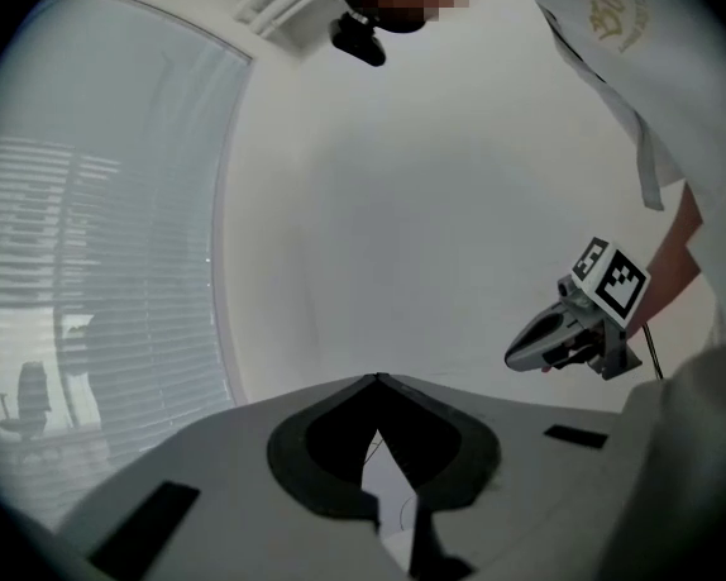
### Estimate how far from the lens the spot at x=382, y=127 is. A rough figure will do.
I'd say 0.46 metres.

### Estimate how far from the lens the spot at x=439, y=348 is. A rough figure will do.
I'd say 0.43 metres.

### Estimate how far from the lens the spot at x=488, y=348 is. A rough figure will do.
I'd say 0.37 metres.

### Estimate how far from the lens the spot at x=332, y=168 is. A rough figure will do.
I'd say 0.56 metres.

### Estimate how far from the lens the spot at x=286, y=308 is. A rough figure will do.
I'd say 0.54 metres.

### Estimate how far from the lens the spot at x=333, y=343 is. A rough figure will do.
I'd say 0.59 metres.

